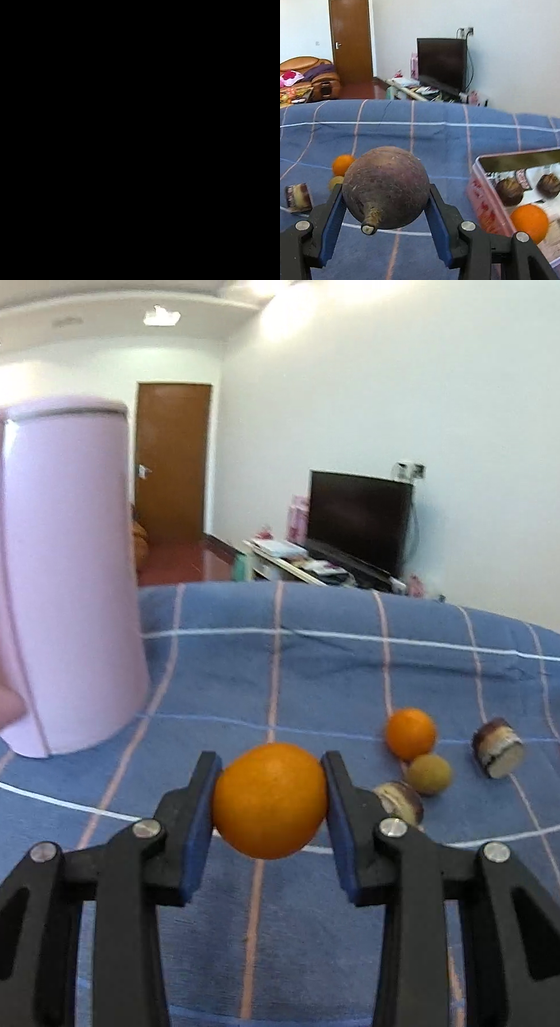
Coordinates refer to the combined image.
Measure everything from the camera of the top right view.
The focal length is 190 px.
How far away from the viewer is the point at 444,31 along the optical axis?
68.00 inches

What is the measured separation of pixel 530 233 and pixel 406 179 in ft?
0.46

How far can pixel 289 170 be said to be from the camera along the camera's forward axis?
0.793 ft

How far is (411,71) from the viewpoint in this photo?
233.8 cm

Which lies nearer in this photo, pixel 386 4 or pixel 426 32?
pixel 426 32

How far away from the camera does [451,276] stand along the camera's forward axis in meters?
0.14

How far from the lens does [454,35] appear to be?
1625mm

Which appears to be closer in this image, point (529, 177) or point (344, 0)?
point (529, 177)

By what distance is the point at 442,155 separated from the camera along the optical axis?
0.938 feet

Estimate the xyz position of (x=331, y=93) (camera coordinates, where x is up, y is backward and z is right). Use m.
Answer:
(0.784, -2.896, -1.460)

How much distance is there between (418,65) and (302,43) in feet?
9.40

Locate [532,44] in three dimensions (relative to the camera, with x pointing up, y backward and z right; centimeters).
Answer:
(58.6, -96.8, 75.3)

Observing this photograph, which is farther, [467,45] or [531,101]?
[467,45]

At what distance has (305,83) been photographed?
103.63 inches

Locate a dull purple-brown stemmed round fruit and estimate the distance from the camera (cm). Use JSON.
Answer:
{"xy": [386, 192], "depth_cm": 8.6}

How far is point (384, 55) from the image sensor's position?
136.04 inches

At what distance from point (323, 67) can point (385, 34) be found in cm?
131.6

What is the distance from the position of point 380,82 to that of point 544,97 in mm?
3479
